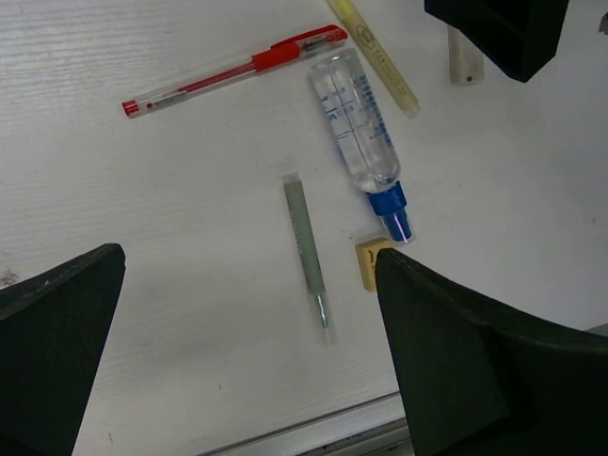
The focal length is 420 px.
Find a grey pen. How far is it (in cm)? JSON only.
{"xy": [293, 189], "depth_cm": 27.1}
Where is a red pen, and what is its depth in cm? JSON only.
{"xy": [299, 47], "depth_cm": 26.3}
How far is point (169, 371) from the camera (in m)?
0.261
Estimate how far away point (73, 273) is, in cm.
11.3
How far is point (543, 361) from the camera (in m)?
0.060
